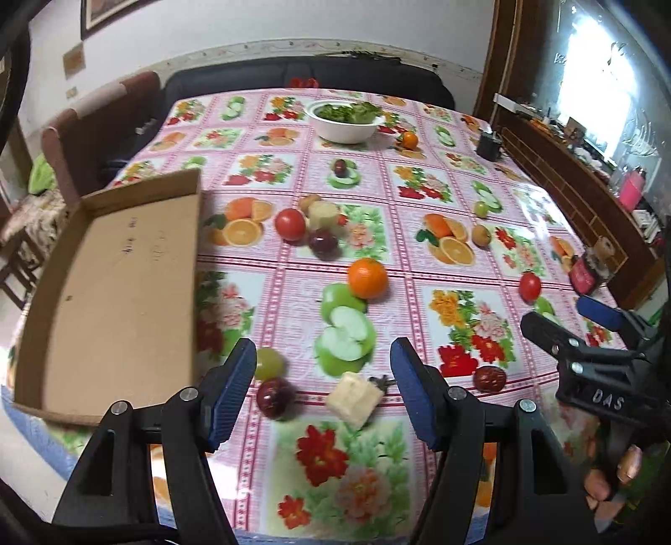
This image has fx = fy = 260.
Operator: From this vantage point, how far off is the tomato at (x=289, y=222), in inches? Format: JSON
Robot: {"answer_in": 9.9}
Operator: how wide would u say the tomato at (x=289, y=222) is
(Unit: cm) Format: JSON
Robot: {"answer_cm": 3.1}
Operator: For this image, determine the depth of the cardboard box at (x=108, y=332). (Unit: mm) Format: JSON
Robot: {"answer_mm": 173}
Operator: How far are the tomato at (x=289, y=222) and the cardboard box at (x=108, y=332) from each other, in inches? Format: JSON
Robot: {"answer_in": 8.3}
